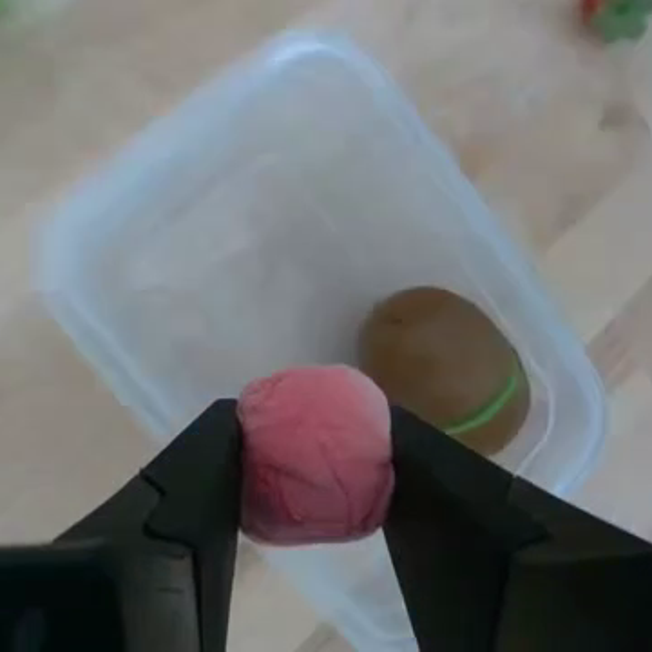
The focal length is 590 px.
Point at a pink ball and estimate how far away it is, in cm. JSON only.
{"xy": [316, 408], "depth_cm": 9.1}
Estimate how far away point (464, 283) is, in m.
0.242
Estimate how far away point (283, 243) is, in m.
0.219
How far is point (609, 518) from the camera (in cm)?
26.4
